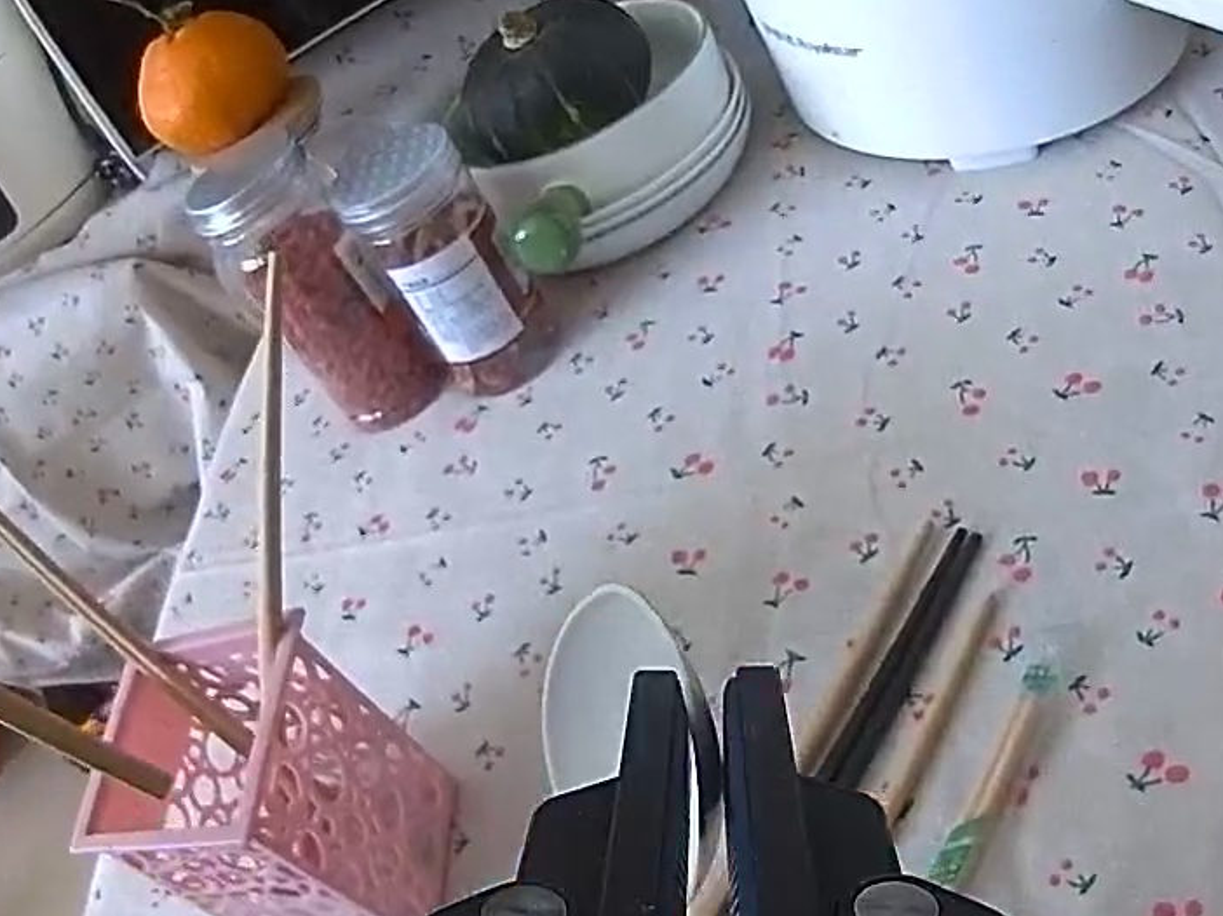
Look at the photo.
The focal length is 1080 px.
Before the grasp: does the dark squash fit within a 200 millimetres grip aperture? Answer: Yes
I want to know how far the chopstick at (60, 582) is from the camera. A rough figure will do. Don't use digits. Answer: Two hundred ninety-six millimetres
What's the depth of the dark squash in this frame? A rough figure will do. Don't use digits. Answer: Four hundred eighty-eight millimetres
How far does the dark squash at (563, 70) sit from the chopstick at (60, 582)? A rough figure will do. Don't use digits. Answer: Three hundred twenty-three millimetres
